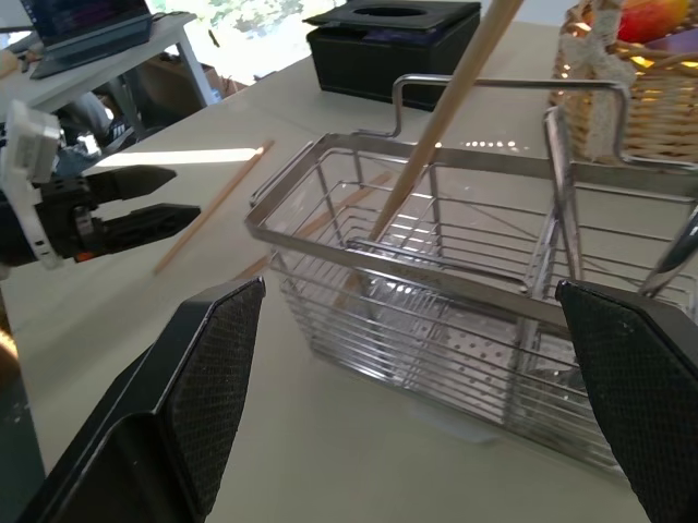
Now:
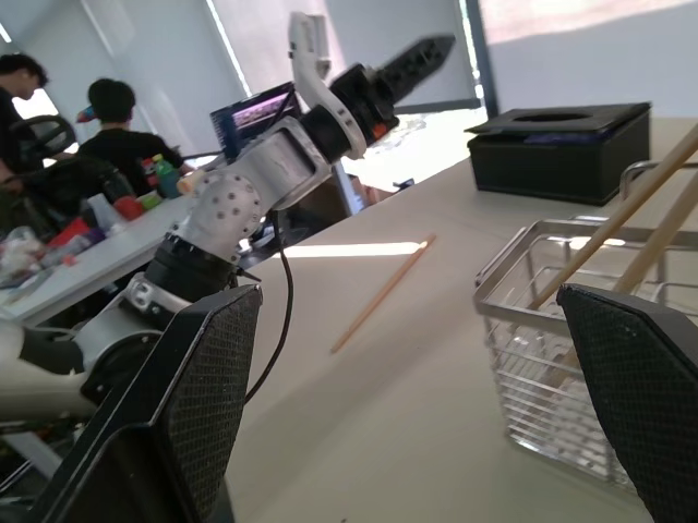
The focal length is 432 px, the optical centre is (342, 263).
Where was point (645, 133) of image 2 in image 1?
[469, 37]
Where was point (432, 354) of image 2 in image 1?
[256, 268]
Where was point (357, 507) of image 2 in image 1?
hidden
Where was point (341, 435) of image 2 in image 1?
hidden
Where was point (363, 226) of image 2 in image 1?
[203, 127]
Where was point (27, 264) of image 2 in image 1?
out of view
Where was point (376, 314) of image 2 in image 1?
[205, 228]
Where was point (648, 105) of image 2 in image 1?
[478, 5]
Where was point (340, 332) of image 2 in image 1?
[166, 250]
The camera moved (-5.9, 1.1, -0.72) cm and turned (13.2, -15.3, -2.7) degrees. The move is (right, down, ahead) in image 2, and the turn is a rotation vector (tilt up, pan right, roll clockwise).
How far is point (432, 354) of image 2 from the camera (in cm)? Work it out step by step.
Match in image 1: (256, 268)
Lens distortion: small
With the camera's turn undone = (256, 268) rotated by (-13.2, 15.3, 2.7) degrees = (370, 368)
Shift in x = 370 - 432 = -62 px
Pixels from centre = 370 - 342 = 28 px
Depth = (focal length * move right - pixels from centre * move ahead) / shift = (432 * (-5.9) - 28 * (-0.72)) / (-62) = (-2548.8 - (-20.16)) / (-62) = -2528.64 / (-62) = 40.8 cm
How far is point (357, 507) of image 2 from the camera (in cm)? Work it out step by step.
Match in image 1: hidden, so can't triangulate
Estimated depth: about 29.7 cm
